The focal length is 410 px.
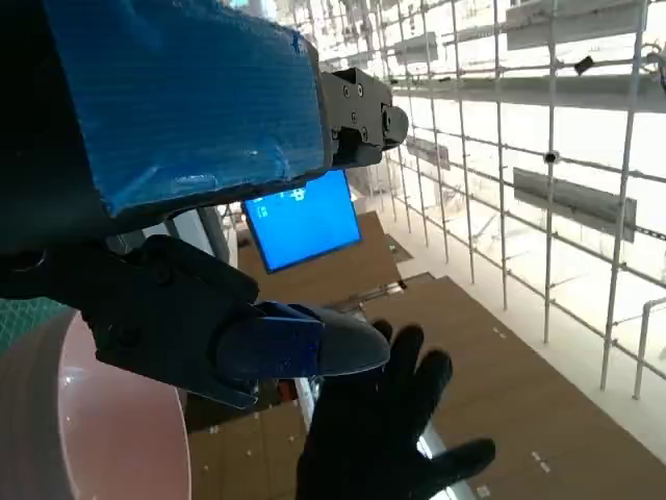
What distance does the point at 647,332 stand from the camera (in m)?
2.747

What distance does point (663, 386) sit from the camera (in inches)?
104.86

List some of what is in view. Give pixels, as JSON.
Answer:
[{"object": "blue screen", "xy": [303, 221]}]
